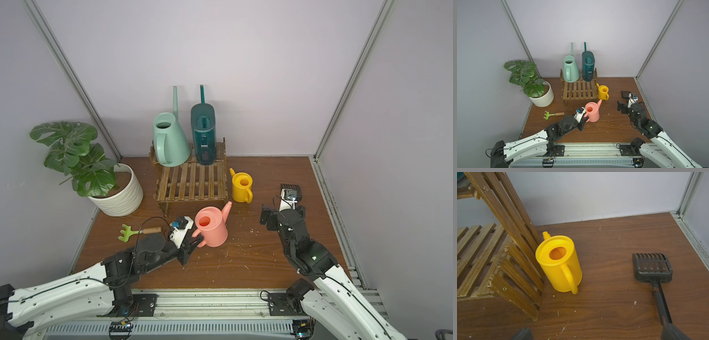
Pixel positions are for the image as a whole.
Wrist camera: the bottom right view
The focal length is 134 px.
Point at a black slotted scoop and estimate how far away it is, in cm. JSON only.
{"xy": [653, 266], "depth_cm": 35.7}
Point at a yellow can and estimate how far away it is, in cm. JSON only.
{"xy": [559, 262], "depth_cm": 30.0}
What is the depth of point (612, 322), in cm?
32.0
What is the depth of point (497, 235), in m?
0.33
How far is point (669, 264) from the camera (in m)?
0.36
